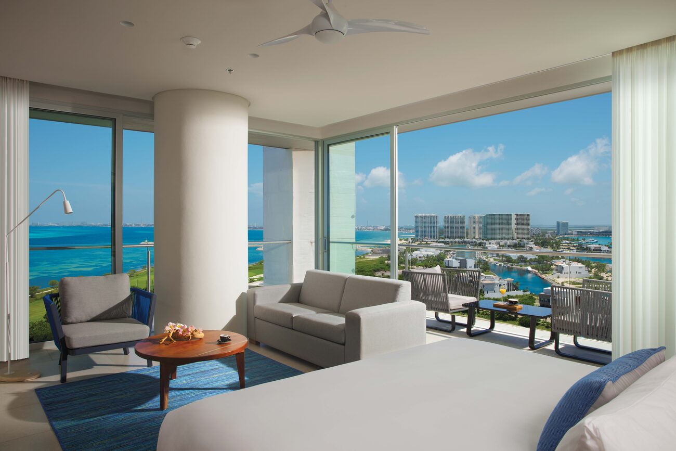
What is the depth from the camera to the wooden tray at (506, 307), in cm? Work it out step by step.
Edge pixels: (492, 304), (522, 308)
Actual size parallel to the image plane ≈ 35.4 cm
Size in the image = √((522 - 492)² + (308 - 304)²) = 30 px
Focal length ≈ 440 px
Depth = focal length · actual size / size in the image = 440 · 35.4 / 30 = 519.2 cm
